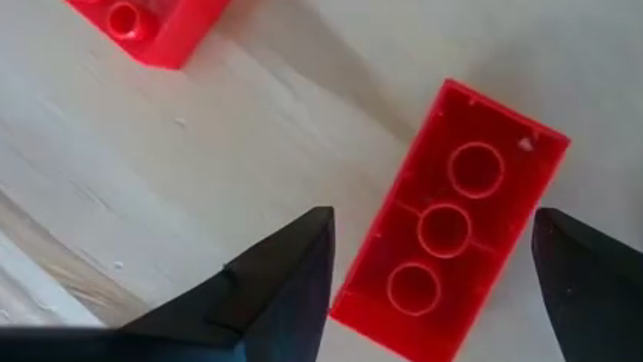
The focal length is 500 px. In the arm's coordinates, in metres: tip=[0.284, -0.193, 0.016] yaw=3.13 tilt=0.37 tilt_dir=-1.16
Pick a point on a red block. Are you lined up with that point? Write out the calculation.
Red block: at (448, 227)
Where the gripper would land: (444, 229)
Error right in the picture: about 0.001 m
Error up in the picture: about 0.000 m
Picture right, in the arm's axes = (cos(yaw), sin(yaw)) = (cos(3.13), sin(3.13)) = (-1.000, 0.012)
Picture up, in the arm's axes = (-sin(yaw), cos(yaw)) = (-0.012, -1.000)
Move = error right * picture right + error up * picture up = 0.001 * (-1.000, 0.012) + 0.000 * (-0.012, -1.000) = (-0.001, 0.000) m
New position = tip + move = (0.284, -0.193) + (-0.001, 0.000) = (0.283, -0.193) m
Length of the move = sqrt((-0.001)^2 + 0.000^2) = 0.001 m
Lined up (within 0.02 m)? 0.001 < 0.02, so yes
